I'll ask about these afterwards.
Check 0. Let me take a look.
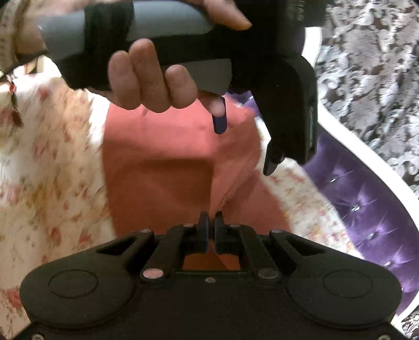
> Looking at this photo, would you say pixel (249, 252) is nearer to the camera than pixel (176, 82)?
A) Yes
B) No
A)
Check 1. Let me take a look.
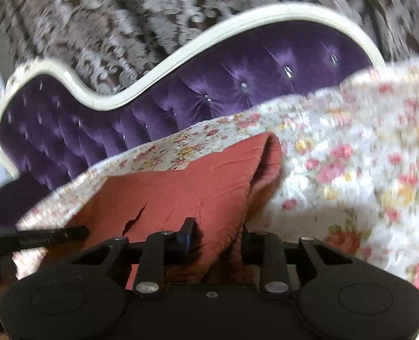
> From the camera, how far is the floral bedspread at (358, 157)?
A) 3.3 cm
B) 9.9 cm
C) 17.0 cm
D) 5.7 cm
C)
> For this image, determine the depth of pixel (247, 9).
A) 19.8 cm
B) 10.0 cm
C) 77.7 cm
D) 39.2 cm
D)
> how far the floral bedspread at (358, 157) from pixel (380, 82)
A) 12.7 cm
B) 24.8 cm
B)
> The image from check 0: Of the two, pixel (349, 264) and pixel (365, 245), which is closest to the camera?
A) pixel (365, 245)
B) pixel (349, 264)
B)
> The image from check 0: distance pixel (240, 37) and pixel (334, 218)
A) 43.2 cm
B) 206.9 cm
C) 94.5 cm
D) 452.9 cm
A)
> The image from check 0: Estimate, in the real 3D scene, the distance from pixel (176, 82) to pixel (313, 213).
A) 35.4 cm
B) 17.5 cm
A)
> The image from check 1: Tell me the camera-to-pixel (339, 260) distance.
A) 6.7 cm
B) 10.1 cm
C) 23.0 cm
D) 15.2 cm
A)
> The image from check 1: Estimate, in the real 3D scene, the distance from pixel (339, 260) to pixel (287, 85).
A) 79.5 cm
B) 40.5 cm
B)
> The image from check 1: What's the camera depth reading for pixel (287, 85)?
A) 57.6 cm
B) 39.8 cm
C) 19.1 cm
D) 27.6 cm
B)
